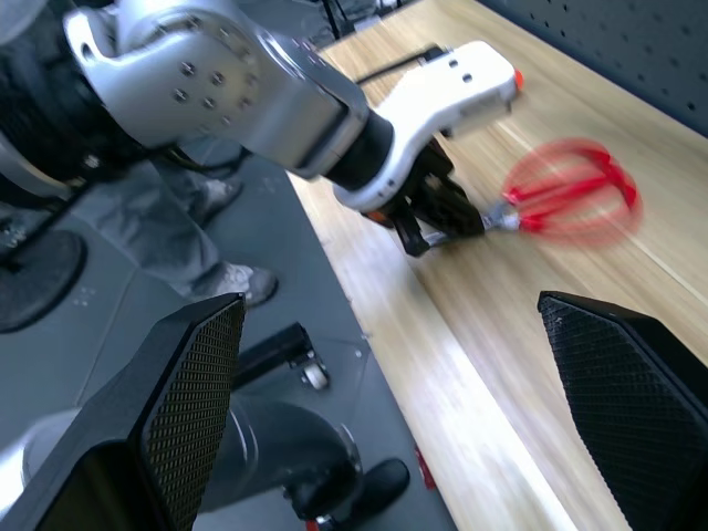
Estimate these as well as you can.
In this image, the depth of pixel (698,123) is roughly 0.331 m.
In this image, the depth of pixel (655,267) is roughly 0.284 m.
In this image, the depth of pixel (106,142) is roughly 0.205 m.
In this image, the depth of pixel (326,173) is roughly 0.257 m.
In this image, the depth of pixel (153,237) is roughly 1.168 m.
